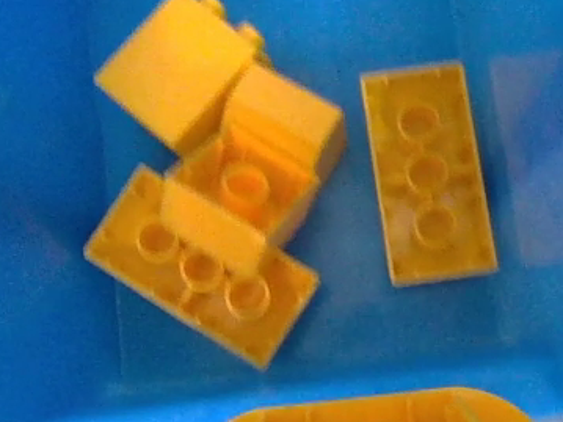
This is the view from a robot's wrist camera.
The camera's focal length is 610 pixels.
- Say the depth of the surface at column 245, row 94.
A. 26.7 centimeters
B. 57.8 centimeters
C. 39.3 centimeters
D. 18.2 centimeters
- D
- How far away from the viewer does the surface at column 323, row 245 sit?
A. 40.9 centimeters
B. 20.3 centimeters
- B
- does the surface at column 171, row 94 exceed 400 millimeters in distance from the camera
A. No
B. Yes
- A
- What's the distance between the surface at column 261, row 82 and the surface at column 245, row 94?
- 0.6 centimeters
